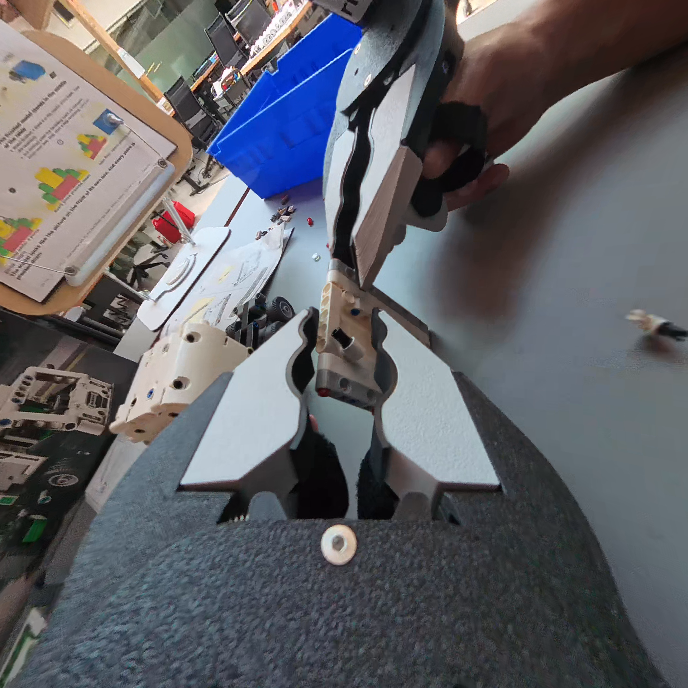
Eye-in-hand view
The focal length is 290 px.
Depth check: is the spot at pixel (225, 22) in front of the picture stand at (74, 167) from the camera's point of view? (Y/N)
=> N
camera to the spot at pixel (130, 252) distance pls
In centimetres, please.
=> 334.3 centimetres
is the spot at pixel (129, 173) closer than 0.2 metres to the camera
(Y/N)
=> N
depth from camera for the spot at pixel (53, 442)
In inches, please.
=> 12.9 inches
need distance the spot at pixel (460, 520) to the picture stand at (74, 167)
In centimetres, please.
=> 56.9 centimetres
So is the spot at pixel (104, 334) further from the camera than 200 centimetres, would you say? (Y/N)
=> N
